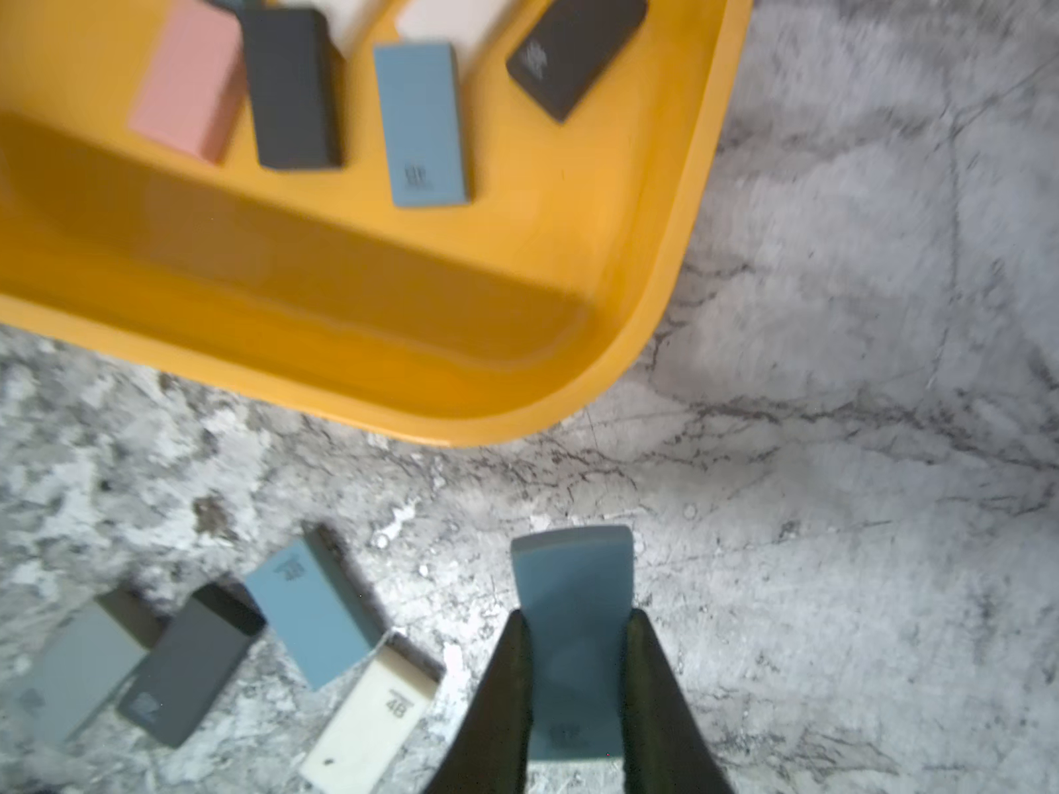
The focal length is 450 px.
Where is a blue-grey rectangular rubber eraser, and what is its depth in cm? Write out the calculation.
Position in the image: (323, 621)
Edges: (278, 553), (352, 665)
Apparent span = √((352 − 278)² + (665 − 553)²) = 134 px
Physical span ≈ 4.4 cm
Depth = focal length × physical span ÷ apparent span = 450 × 4.4 ÷ 134 = 14.8 cm
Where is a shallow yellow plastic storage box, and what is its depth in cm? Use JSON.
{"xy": [438, 326], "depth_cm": 15.9}
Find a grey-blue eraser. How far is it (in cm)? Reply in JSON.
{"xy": [107, 638], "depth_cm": 14.9}
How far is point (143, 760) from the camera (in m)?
0.159
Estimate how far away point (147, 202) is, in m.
0.156
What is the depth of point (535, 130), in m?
0.159
